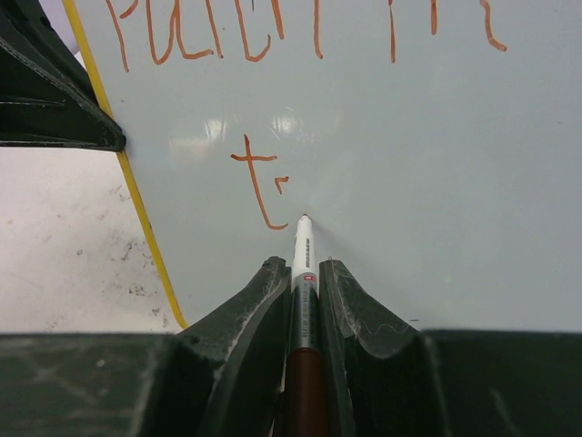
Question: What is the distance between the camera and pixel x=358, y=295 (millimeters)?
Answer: Estimated at 101mm.

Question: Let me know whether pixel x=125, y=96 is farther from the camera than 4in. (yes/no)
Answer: Yes.

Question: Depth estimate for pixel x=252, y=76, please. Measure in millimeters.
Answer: Looks like 206mm.

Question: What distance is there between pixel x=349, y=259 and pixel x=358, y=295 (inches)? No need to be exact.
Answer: Approximately 6in.

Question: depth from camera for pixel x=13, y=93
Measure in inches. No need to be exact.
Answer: About 9in from the camera.

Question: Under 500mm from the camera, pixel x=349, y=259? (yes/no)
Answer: Yes.

